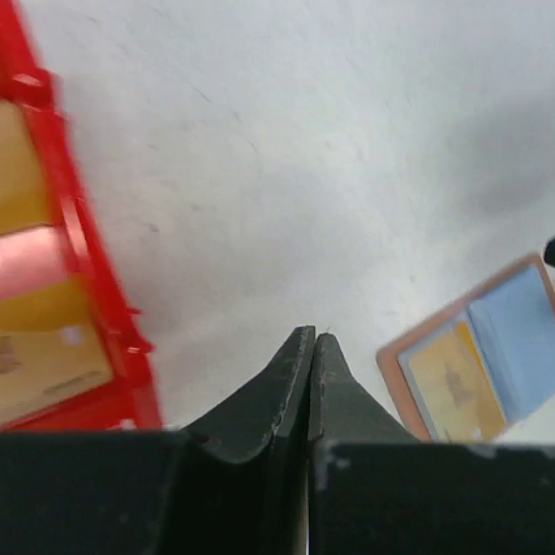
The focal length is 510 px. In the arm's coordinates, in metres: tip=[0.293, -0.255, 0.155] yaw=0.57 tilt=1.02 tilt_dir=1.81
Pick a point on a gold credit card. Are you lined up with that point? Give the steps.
Gold credit card: at (0, 360)
Where the gripper would land if it went straight down: (203, 326)
Gap right in the picture ≈ -0.092 m
Gap up in the picture ≈ -0.014 m
Picture right, in the arm's axes = (cos(yaw), sin(yaw)) = (cos(0.57), sin(0.57)) = (0.842, 0.540)
Picture up, in the arm's axes = (-sin(yaw), cos(yaw)) = (-0.540, 0.842)
Move = gap right · picture right + gap up · picture up = -0.092 · (0.842, 0.540) + (-0.014) · (-0.540, 0.842) = (-0.070, -0.061) m
Goal = tip + move = (0.293, -0.255) + (-0.070, -0.061) = (0.223, -0.316) m
Length of the move = √((-0.070)² + (-0.061)²) = 0.093 m
Lined up (within 0.02 m)? 0.093 ≥ 0.02, so no
